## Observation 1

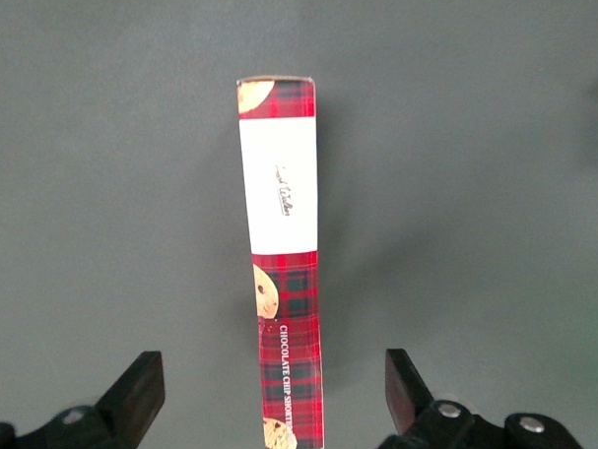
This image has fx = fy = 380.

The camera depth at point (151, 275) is 31.2 cm.
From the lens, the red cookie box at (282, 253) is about 22.1 cm away.
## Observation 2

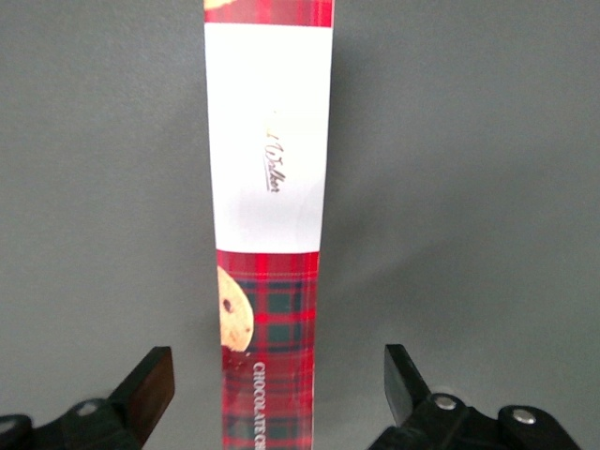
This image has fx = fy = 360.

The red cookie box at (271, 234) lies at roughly 13.3 cm from the camera.
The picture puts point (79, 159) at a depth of 20.6 cm.
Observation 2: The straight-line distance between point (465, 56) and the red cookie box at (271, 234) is 14.9 cm.
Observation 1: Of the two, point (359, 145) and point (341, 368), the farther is point (341, 368).
